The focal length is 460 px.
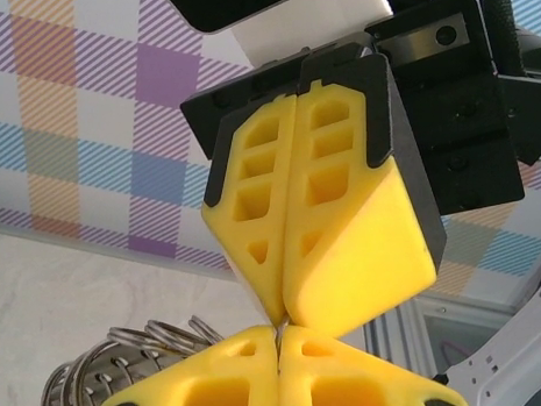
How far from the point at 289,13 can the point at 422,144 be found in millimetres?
61

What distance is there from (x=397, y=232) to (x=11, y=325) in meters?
0.665

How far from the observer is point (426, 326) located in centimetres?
78.3

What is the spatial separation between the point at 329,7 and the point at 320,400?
0.376ft

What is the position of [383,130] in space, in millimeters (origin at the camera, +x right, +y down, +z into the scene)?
(25, -16, 102)

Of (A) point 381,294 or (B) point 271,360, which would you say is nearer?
(B) point 271,360

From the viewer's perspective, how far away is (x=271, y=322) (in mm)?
94

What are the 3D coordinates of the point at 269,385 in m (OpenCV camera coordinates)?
(0.000, 0.027, 0.069)

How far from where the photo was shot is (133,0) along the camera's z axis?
58.8cm

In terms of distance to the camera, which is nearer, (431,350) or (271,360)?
(271,360)

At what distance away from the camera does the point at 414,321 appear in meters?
0.774

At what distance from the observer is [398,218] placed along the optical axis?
0.098 meters

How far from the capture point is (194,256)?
0.845 m

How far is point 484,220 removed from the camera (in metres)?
0.751

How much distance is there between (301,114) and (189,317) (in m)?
0.620

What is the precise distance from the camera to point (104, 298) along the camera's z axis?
688 mm

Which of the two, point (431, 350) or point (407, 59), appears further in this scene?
point (431, 350)
